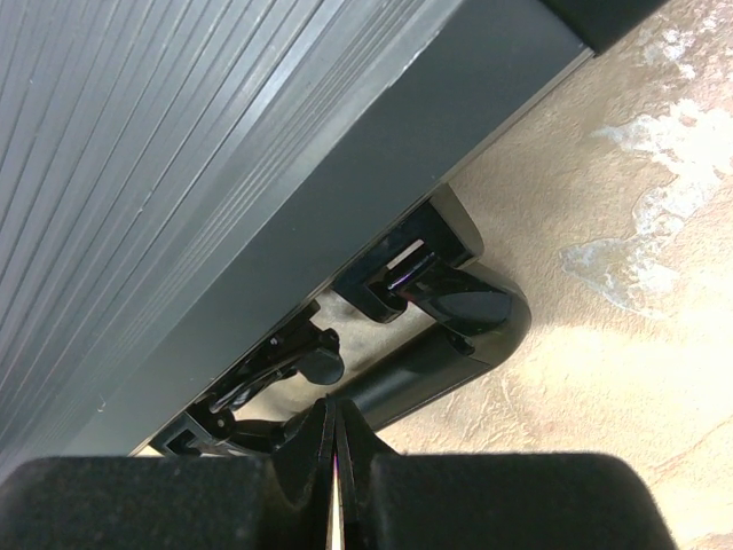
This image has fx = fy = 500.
**Question:** Estimate the camera's range to the spot at (456,332).
**Answer:** 5.7 in

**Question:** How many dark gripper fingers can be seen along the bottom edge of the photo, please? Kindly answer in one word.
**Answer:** Two

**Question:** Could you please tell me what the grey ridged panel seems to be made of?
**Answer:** The grey ridged panel seems to be made of metal.

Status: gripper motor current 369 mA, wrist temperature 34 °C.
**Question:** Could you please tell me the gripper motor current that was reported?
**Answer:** The reported gripper motor current is 369 mA.

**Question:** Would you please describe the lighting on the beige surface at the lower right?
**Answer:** Bright and warm

**Question:** Which of these two is further from the camera: the spot at (301,361), the spot at (109,426)?
**Answer:** The spot at (301,361)

**Question:** dist the spot at (456,332) to the spot at (301,361)?
**Answer:** 2.1 in

**Question:** Checking: how far is the spot at (472,34) from my camera right now?
**Answer:** 2.1 in

